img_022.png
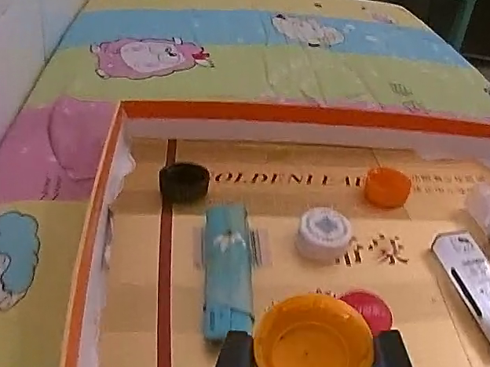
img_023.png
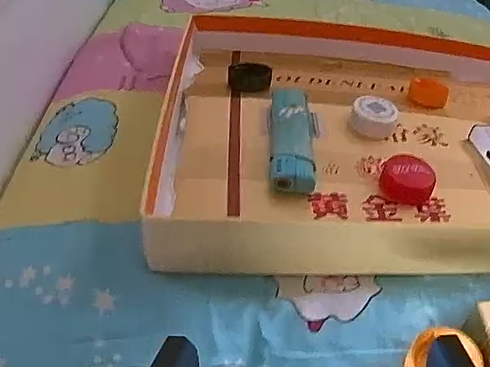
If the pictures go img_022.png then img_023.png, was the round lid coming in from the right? no
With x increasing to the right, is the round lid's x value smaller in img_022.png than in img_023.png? yes
